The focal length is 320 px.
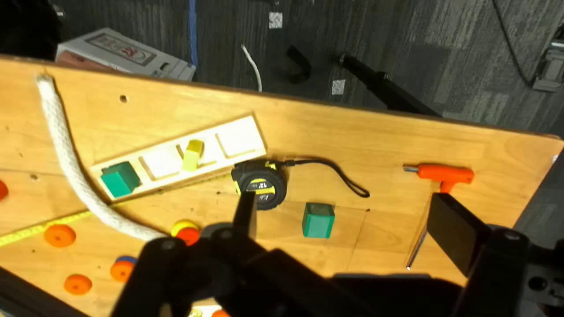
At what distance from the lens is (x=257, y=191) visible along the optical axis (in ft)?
1.312

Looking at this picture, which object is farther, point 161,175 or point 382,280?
point 161,175

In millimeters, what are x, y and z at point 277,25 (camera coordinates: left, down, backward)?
(21, -487, -1163)

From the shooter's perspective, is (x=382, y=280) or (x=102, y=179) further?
(x=102, y=179)

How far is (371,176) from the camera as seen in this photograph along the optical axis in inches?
17.15

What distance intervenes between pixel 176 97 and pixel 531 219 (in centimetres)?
184.4

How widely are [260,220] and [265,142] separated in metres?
0.123

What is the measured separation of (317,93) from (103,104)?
996 mm

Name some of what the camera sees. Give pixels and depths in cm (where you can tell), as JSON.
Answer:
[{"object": "board", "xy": [205, 304]}, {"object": "green cube", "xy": [318, 220], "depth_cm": 43.2}, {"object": "tape measure", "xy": [262, 185], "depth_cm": 39.6}, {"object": "orange-handled hex key", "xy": [445, 173], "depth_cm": 41.9}]

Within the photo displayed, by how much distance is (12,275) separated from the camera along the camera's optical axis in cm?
49.4

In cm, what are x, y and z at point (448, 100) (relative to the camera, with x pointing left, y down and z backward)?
(-67.8, -24.8, -133.1)

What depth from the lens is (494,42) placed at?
4.024 feet

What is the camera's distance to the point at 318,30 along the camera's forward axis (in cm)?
117.7

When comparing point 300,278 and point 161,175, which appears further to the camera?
point 161,175

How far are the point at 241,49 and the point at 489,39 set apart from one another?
0.935m

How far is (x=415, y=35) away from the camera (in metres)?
1.199

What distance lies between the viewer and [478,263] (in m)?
0.093

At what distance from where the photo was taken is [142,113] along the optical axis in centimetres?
38.7
